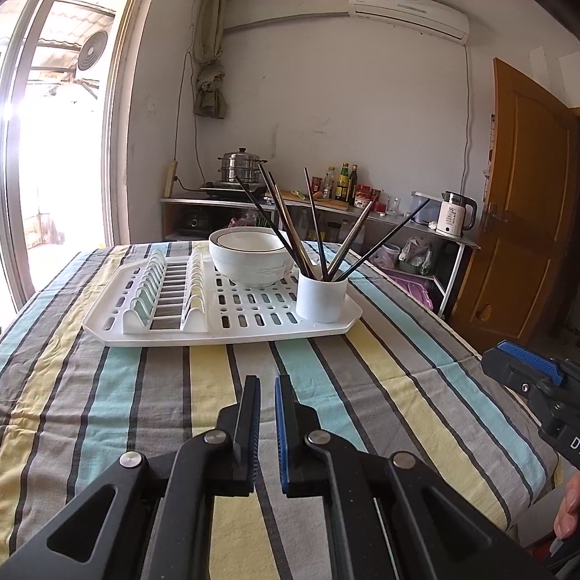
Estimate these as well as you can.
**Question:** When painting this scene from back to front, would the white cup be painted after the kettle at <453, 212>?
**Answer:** yes

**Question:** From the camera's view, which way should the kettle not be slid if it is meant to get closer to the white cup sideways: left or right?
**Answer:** right

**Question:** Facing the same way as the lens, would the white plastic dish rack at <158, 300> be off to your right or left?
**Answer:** left

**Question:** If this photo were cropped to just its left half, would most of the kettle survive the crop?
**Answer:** no

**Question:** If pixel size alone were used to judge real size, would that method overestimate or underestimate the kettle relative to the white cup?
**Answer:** underestimate

